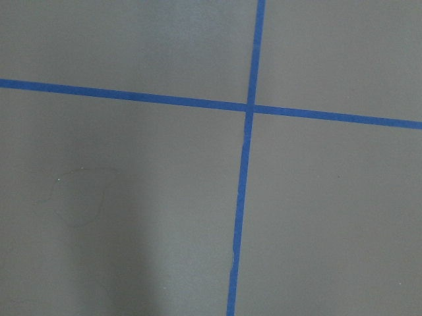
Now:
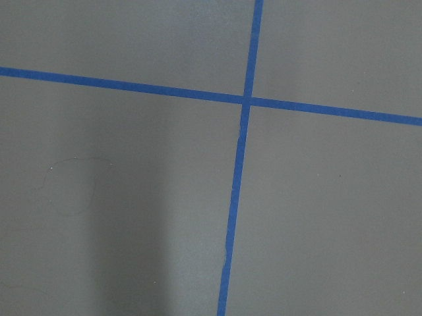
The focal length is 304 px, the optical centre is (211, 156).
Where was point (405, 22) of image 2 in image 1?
[393, 33]
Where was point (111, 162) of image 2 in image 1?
[118, 171]
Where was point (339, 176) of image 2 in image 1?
[338, 177]
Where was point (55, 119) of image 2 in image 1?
[61, 130]
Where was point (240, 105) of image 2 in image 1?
[244, 113]
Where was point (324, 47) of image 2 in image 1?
[320, 56]
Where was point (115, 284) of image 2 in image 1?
[126, 292]
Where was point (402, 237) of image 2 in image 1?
[396, 233]
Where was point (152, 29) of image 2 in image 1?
[157, 40]
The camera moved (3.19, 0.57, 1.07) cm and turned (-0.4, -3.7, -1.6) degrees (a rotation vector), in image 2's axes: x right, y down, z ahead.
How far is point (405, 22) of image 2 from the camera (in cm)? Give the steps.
In image 1: (393, 33)
Lens distortion: small
With the camera's turn undone = (393, 33) rotated by (0.4, 3.7, 1.6) degrees = (425, 31)
Parallax in x = 425 − 405 = 20 px
Pixels from centre = 425 − 211 = 214 px
Depth = (focal length × move right − pixels from centre × move ahead) / parallax = (304 × 3.19 − 214 × 1.07) / 20 = (969.76 − 228.98) / 20 = 740.78 / 20 = 37.0 cm
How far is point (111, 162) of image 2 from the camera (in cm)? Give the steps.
In image 1: (118, 171)
Lens distortion: small
With the camera's turn undone = (118, 171) rotated by (0.4, 3.7, 1.6) degrees = (139, 166)
Parallax in x = 139 − 111 = 28 px
Pixels from centre = 139 − 211 = -72 px
Depth = (focal length × move right − pixels from centre × move ahead) / parallax = (304 × 3.19 − (-72) × 1.07) / 28 = (969.76 − (-77.04)) / 28 = 1046.8 / 28 = 37.4 cm
